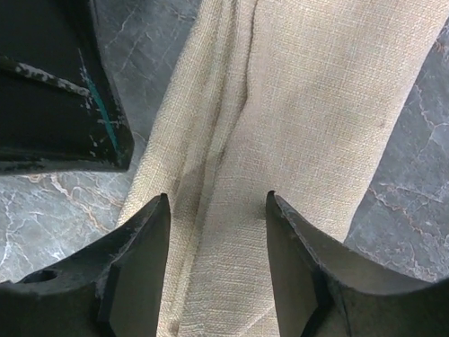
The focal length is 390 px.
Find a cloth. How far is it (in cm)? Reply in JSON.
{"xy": [322, 16], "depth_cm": 14.4}
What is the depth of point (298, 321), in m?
0.083
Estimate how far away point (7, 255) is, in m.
0.173
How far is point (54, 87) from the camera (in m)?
0.100
